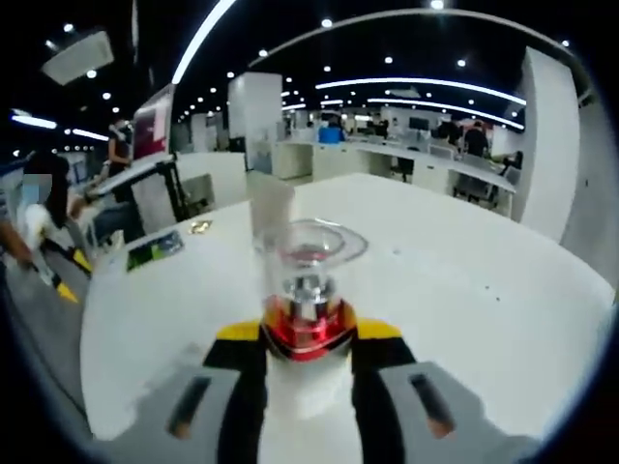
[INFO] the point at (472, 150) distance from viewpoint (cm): 234
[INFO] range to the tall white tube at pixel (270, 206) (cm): 11
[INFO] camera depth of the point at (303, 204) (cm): 59
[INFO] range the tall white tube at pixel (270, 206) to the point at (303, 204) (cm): 48
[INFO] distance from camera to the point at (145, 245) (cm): 38
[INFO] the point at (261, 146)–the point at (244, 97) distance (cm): 128
